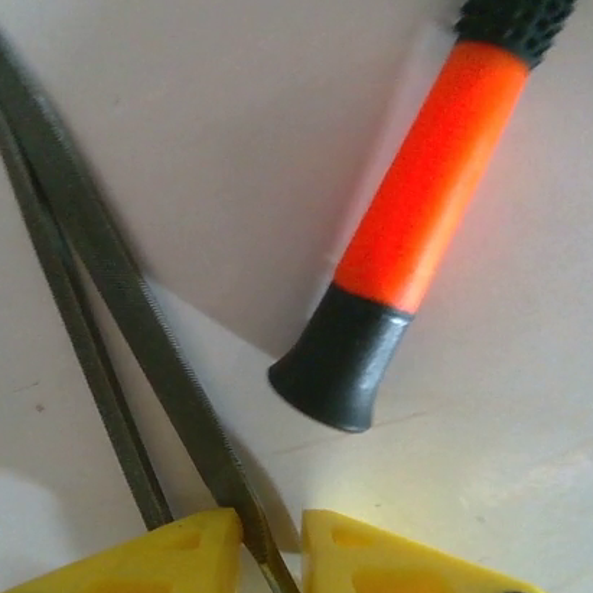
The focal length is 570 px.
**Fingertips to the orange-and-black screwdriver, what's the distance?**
36 mm

